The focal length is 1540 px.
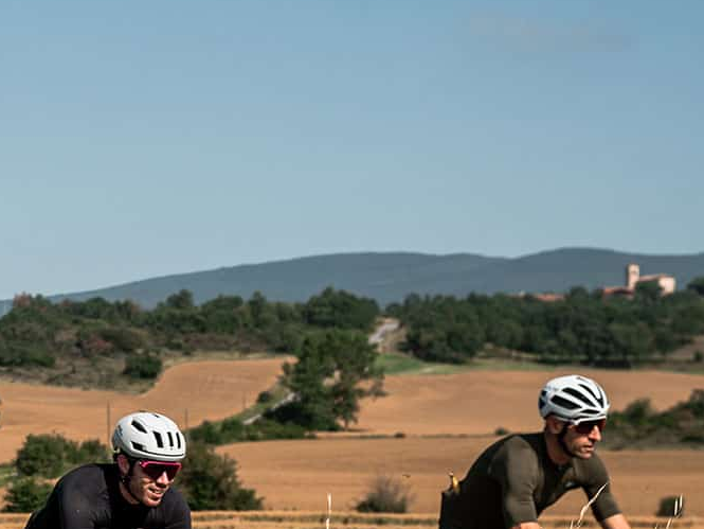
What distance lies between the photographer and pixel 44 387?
145 feet

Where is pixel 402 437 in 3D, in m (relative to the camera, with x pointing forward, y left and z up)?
(79.86, -2.61, -8.90)

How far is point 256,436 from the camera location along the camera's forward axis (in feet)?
241

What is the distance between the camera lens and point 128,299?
69.8 meters

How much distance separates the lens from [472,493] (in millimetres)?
7321

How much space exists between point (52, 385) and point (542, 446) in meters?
39.2

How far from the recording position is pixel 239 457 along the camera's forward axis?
63.1 metres

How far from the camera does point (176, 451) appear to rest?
5.87 meters

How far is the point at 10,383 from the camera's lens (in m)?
39.0

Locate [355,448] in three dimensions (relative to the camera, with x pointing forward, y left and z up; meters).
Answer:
(72.88, -0.16, -8.69)

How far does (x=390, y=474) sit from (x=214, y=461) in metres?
13.9

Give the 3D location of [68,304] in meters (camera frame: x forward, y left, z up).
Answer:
(57.48, 10.66, -1.48)

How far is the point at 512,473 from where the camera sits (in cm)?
696

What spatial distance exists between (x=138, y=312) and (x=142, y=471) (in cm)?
6299

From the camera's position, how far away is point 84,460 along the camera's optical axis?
146 feet
